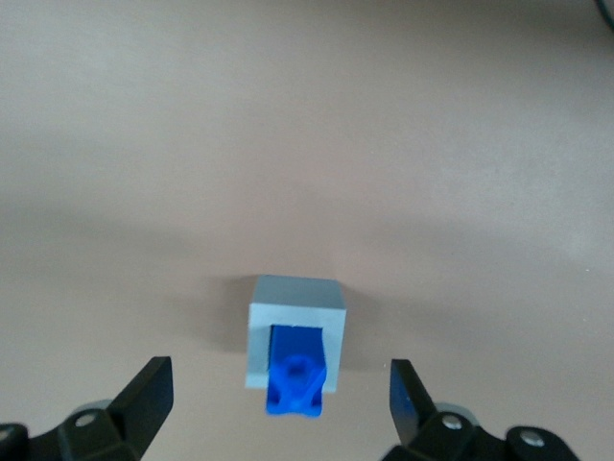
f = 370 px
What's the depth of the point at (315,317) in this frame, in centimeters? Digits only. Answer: 33.9
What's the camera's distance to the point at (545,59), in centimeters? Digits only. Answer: 37.8
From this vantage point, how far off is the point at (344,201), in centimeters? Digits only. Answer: 39.8
